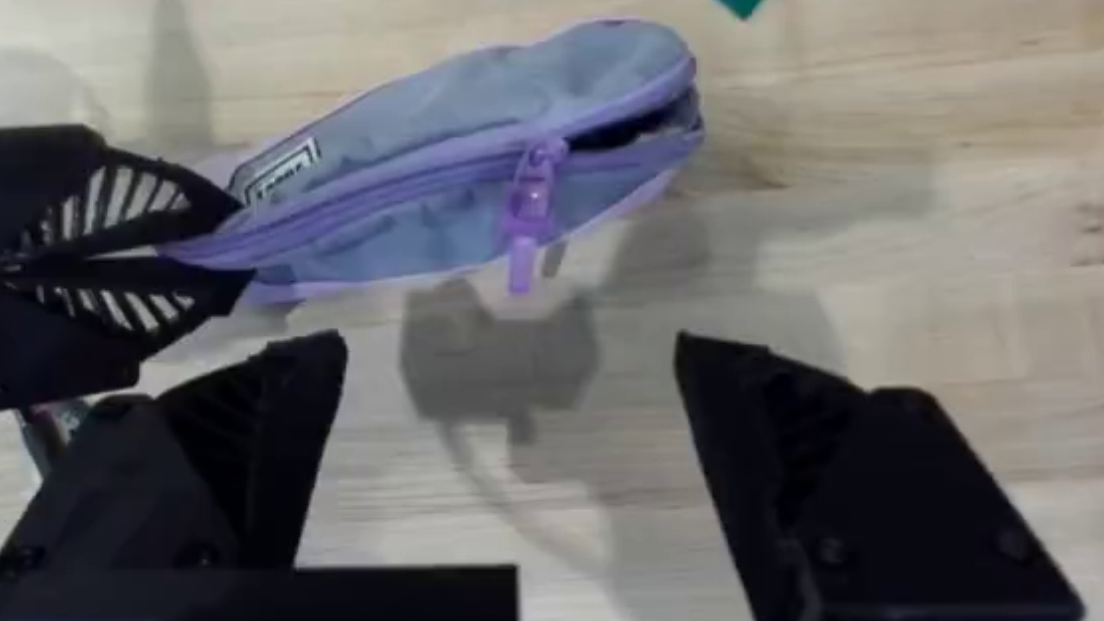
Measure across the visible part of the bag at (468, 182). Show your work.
Real span ≈ 16.6 cm
Edges: (254, 268), (695, 92)
Span in pixels = sqrt((695 - 254)^2 + (268 - 92)^2) = 475 px
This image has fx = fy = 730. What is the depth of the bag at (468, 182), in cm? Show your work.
Distance from the camera = focal length * real span / span in pixels = 730 * 16.6 / 475 = 25.5 cm
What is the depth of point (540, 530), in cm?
33.5
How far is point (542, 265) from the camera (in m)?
0.330
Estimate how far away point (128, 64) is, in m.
0.347
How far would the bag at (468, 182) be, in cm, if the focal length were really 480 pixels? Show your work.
Distance from the camera = focal length * real span / span in pixels = 480 * 16.6 / 475 = 16.8 cm
